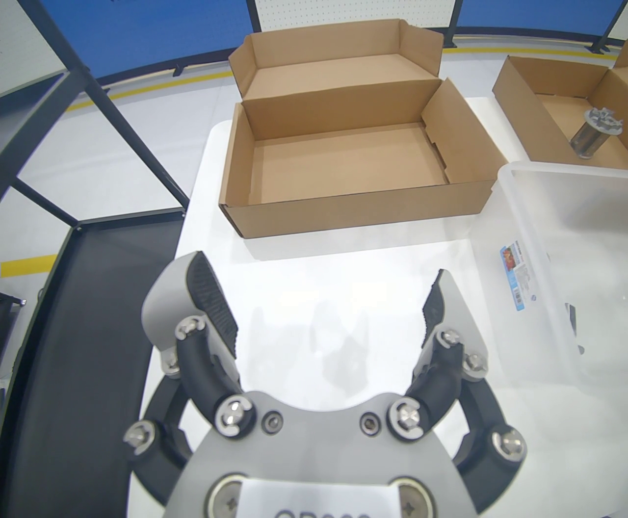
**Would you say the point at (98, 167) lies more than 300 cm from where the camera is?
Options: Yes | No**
No

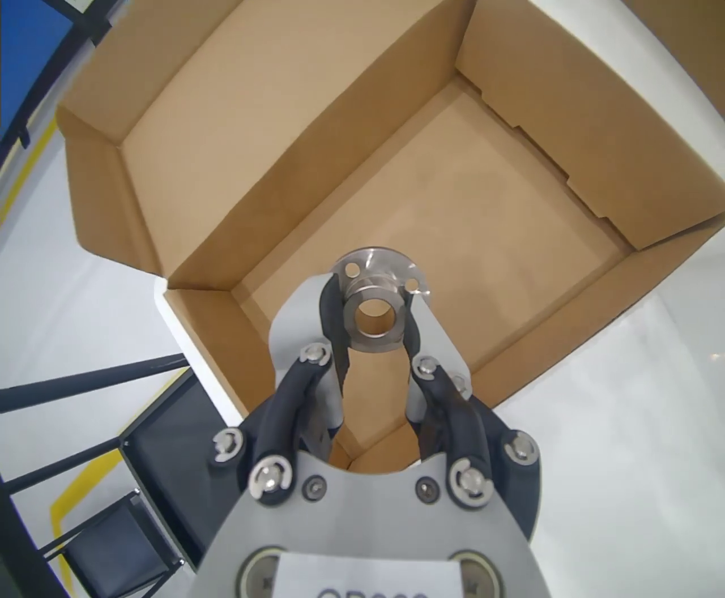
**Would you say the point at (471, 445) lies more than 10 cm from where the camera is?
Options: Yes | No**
No

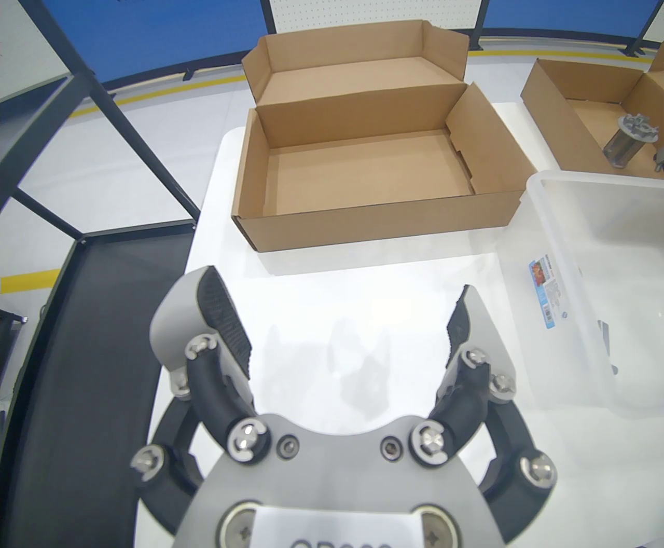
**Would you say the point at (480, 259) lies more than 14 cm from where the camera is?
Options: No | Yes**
Yes

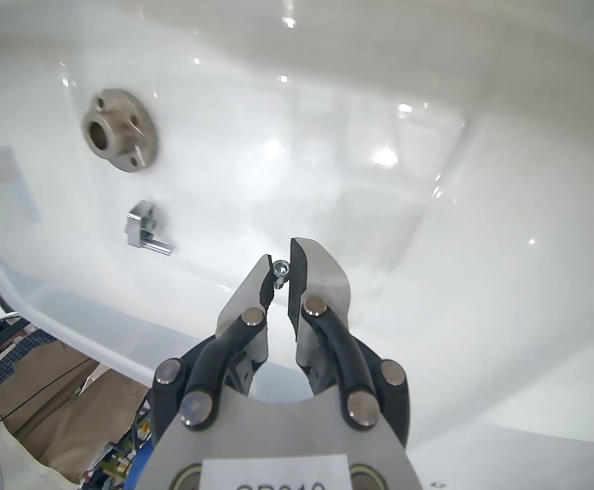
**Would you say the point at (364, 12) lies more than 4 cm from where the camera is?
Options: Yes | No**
Yes

